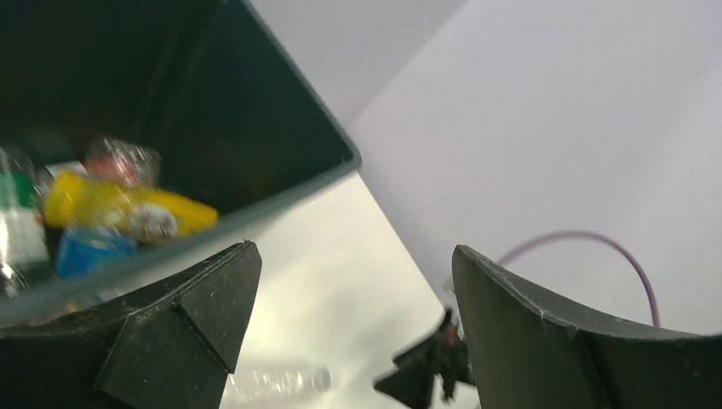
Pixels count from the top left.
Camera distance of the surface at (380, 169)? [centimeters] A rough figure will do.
97
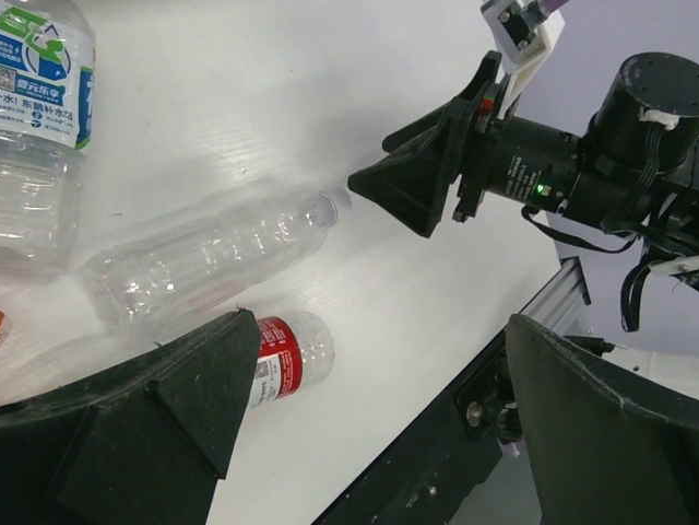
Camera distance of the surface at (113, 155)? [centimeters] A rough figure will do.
35
